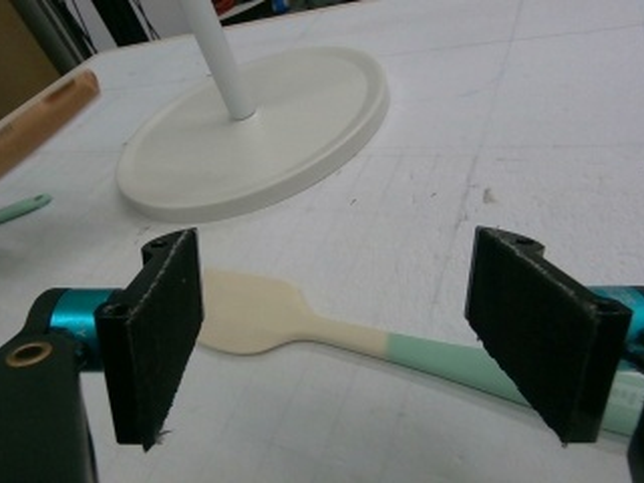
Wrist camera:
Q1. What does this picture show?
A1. A robot gripper's two black jaws are open above a white table with a kitchen utensil lying on it and a round white base with a pole behind.

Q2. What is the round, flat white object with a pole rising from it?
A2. The base of a stand

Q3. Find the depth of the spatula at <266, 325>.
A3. About 7.5 in

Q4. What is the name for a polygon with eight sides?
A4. Octagon

